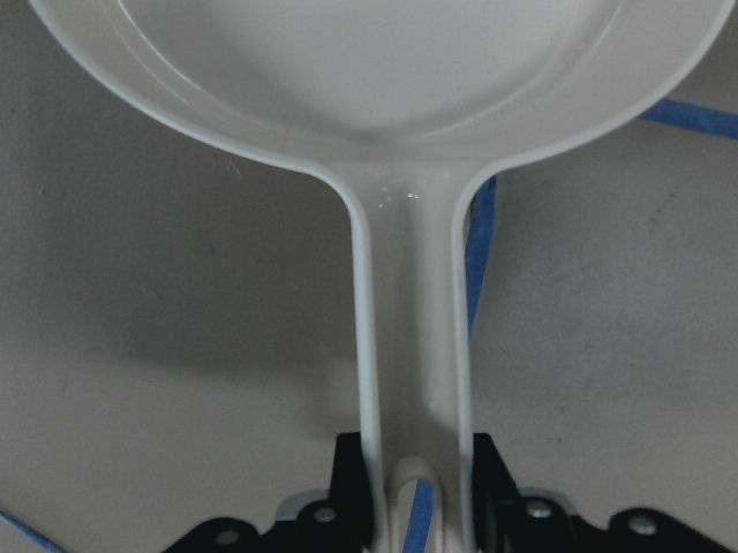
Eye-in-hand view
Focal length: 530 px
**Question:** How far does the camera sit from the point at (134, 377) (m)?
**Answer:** 0.210

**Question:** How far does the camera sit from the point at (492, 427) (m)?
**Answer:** 0.232

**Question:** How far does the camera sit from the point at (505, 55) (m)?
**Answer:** 0.198

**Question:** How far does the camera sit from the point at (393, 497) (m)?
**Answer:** 0.137

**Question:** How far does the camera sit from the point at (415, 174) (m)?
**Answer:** 0.152

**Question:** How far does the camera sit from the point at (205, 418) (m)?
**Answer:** 0.216

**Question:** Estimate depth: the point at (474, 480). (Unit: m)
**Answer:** 0.142

